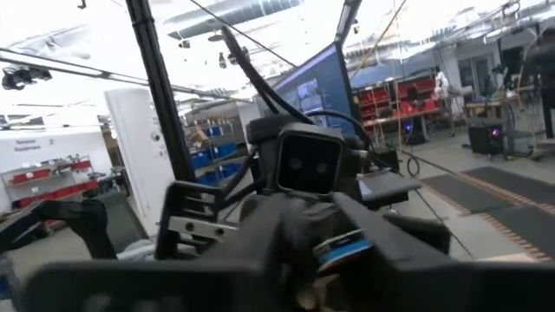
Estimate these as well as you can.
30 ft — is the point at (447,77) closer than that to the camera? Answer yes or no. yes
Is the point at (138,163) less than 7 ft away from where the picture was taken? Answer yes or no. no
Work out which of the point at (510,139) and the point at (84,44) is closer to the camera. the point at (84,44)
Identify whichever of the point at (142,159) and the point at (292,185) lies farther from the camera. the point at (142,159)
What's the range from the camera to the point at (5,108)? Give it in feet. 14.0 ft
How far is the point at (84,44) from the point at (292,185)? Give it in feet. 14.8 ft
